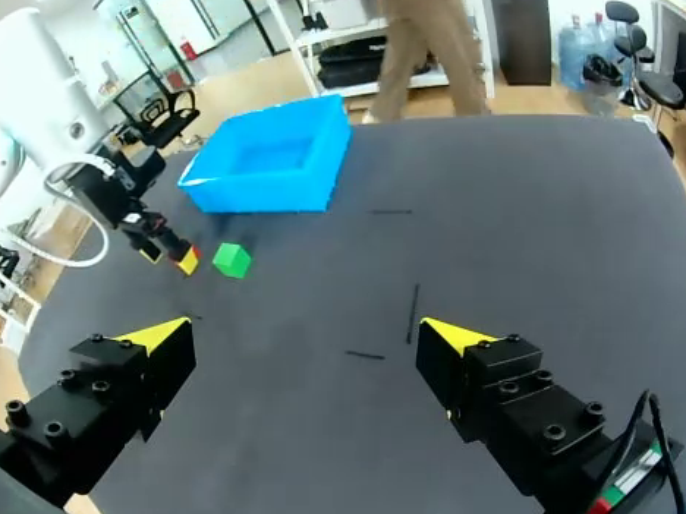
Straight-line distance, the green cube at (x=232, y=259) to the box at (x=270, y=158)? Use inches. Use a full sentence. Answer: The direct distance between the green cube at (x=232, y=259) and the box at (x=270, y=158) works out to 8.5 inches.
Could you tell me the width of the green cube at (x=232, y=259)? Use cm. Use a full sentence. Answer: The breadth of the green cube at (x=232, y=259) is about 4.8 centimetres.
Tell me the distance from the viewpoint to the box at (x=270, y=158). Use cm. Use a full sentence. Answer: The depth of the box at (x=270, y=158) is 51.0 centimetres.
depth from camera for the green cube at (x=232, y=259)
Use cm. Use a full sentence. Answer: The green cube at (x=232, y=259) appears at a camera distance of 35.3 centimetres.
